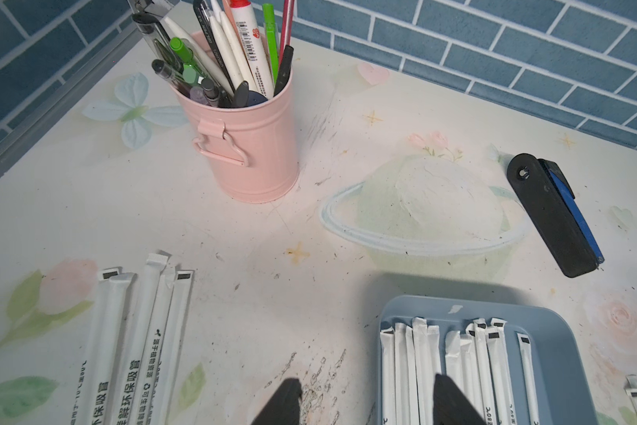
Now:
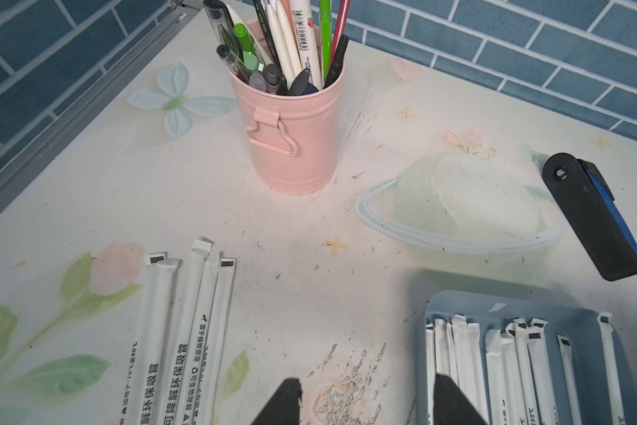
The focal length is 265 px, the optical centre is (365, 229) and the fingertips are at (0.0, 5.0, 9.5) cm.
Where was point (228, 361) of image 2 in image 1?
[183, 375]
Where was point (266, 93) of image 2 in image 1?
[207, 106]
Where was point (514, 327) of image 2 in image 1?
[474, 327]
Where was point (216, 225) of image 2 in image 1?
[173, 237]
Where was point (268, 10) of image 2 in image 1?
[212, 22]
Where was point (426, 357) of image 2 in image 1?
[384, 362]
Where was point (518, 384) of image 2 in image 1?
[477, 384]
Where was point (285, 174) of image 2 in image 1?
[242, 184]
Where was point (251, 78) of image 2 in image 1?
[191, 91]
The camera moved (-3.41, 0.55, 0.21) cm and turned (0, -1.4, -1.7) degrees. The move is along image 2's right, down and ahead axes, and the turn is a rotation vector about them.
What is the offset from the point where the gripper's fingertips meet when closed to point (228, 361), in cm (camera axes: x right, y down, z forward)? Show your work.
Same point in image 1: (183, 375)
Lens distortion: small
Corrected for the turn = (183, 375) rotated by (0, 1.4, 1.7) degrees = (188, 367)
Shift in x = 188 - 228 = -40 px
Pixels from centre = 188 - 365 = -177 px
Depth = (focal length * move right - pixels from centre * move ahead) / shift = (265 * (-3.41) - (-177) * 0.21) / (-40) = (-903.65 - (-37.17)) / (-40) = -866.48 / (-40) = 21.7 cm
Right of the camera ≈ -11.3 cm
Down from the camera ≈ 10.1 cm
Offset = (right, down, depth) - fingertips = (-11.3, 10.1, 21.7) - (0.0, 5.0, 9.5) = (-11.3, 5.1, 12.2) cm
Between the fingers? no
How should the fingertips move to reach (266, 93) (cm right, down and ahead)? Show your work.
Same point in image 1: (207, 106)
Lens distortion: small
Corrected for the turn = (207, 106) rotated by (0, 1.4, 1.7) degrees = (219, 103)
Shift in x = 219 - 266 = -47 px
Pixels from centre = 219 - 365 = -146 px
Depth = (focal length * move right - pixels from centre * move ahead) / shift = (265 * (-3.41) - (-146) * 0.21) / (-47) = (-903.65 - (-30.66)) / (-47) = -872.99 / (-47) = 18.6 cm
Right of the camera ≈ -7.0 cm
Down from the camera ≈ -8.9 cm
Offset = (right, down, depth) - fingertips = (-7.0, -8.9, 18.6) - (0.0, 5.0, 9.5) = (-7.0, -13.9, 9.1) cm
Between the fingers? no
